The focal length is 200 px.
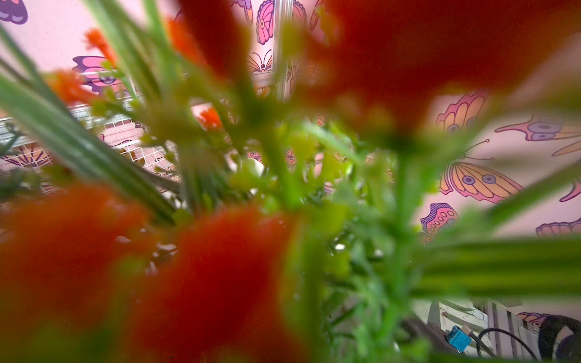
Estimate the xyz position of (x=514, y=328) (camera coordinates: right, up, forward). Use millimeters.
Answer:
(558, -338, 487)

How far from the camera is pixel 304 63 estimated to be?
7.9cm

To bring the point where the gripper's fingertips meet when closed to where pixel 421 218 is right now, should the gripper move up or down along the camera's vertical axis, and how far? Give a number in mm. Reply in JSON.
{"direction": "down", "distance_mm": 52}

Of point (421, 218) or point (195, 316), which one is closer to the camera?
point (195, 316)

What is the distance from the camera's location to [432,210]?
1.700ft

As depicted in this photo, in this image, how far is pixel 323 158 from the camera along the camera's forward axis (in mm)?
78

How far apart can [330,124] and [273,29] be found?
2.012ft

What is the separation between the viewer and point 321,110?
7.7 centimetres

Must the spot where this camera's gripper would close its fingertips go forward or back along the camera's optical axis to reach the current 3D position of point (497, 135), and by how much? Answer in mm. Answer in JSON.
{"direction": "forward", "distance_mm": 294}

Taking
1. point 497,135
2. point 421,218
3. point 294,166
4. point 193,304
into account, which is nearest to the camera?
point 193,304

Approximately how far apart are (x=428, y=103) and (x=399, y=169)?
0.077 ft

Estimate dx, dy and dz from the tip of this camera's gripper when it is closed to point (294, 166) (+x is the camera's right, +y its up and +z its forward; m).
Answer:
(0.005, 0.054, -0.019)

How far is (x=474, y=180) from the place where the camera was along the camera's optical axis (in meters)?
0.440

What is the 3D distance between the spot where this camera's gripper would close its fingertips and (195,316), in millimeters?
41

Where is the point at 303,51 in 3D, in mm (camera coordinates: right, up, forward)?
(9, 46, 80)

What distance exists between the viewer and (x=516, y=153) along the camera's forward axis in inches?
15.10

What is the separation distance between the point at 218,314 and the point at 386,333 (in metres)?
0.057

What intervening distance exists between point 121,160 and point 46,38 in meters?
0.445

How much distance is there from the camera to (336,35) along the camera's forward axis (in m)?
0.075

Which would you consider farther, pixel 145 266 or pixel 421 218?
pixel 421 218

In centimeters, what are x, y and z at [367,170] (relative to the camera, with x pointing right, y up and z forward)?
(3.1, 0.2, 7.2)

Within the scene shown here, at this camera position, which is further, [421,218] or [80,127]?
[421,218]

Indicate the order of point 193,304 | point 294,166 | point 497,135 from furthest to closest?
point 497,135 → point 294,166 → point 193,304

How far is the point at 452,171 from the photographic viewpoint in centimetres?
45.9

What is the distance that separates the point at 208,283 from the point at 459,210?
0.620 metres

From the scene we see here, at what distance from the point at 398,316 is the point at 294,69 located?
85 millimetres

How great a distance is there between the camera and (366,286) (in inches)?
2.44
